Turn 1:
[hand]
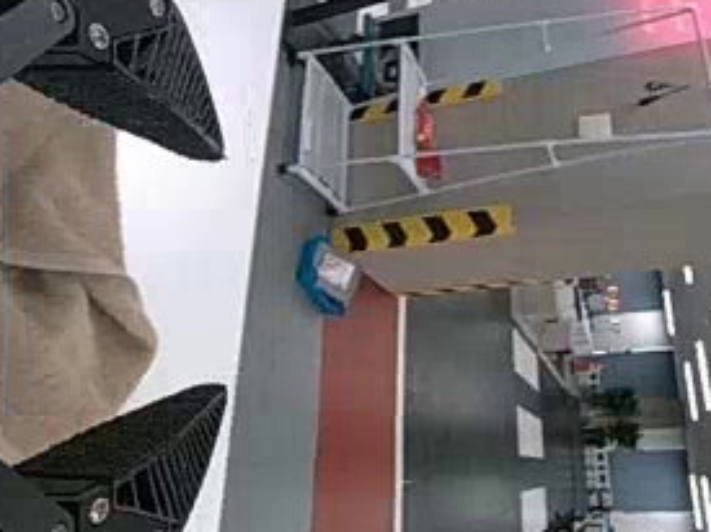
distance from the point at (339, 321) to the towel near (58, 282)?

I get 2.18 m.

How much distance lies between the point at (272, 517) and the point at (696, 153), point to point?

I get 1.97 m.

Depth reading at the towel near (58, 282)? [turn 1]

It's 0.36 m away.

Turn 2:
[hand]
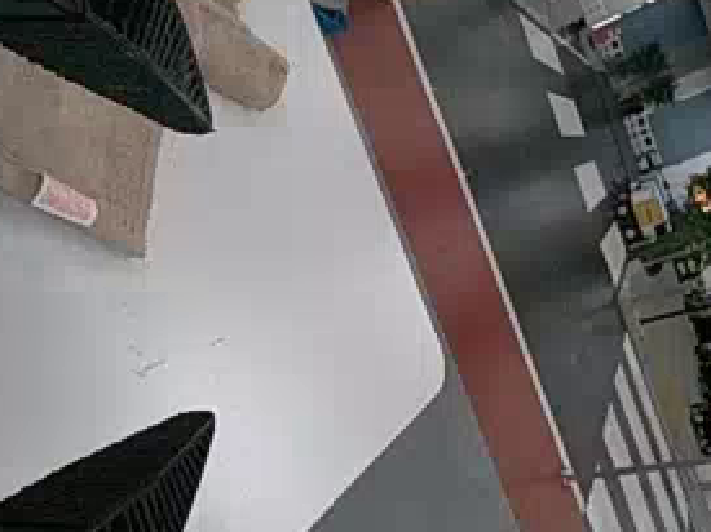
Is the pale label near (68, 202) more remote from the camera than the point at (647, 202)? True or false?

false

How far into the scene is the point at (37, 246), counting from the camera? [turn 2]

0.30 m from the camera.

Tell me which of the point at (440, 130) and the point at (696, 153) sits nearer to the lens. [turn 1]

I'd say the point at (696, 153).

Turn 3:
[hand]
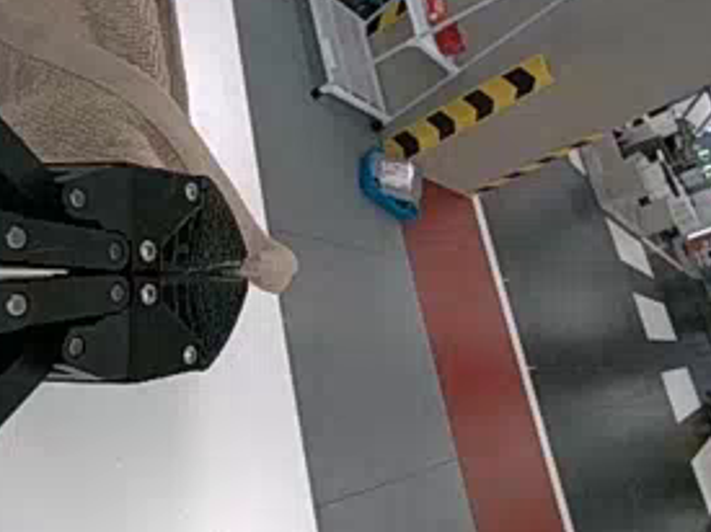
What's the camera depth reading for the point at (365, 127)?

Roughly 2.50 m.

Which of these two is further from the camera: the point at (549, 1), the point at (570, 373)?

It's the point at (570, 373).

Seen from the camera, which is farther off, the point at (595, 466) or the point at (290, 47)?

the point at (595, 466)

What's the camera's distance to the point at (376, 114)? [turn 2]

2.47 m from the camera.

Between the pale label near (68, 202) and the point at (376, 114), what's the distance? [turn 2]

Straight line: 2.27 m.

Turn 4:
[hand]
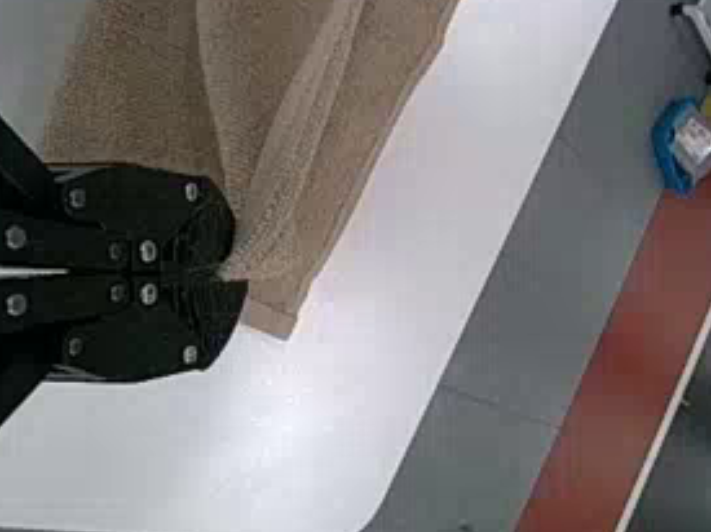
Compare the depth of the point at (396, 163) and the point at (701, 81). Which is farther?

The point at (701, 81) sits farther back.

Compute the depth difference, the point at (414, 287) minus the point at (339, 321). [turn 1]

That's about 0.45 m.

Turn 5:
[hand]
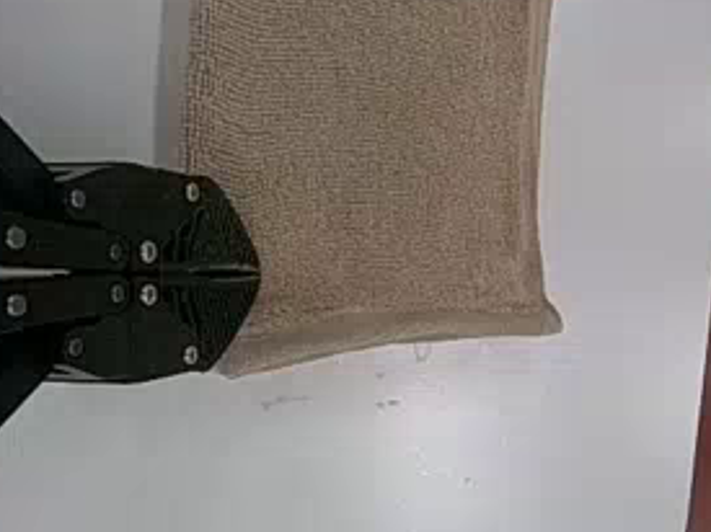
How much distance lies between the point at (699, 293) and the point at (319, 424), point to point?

Close to 0.27 m.

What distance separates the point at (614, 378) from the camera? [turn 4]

2.12 m or so.

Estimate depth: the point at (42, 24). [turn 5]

Somewhere near 0.18 m.

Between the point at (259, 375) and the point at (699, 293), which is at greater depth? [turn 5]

The point at (699, 293) is the more distant one.

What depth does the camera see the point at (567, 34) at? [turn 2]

Somewhere near 9.19 m.

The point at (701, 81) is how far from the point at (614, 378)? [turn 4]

My estimate is 1.21 m.

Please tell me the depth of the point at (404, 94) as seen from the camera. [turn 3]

It's roughly 2.49 m from the lens.

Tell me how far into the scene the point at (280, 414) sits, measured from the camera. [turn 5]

Somewhere near 0.21 m.

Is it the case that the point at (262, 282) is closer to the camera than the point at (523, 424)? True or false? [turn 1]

true

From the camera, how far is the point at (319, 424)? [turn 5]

I'd estimate 0.22 m.

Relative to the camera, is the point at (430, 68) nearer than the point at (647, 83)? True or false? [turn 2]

true

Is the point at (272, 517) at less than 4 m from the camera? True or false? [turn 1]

true

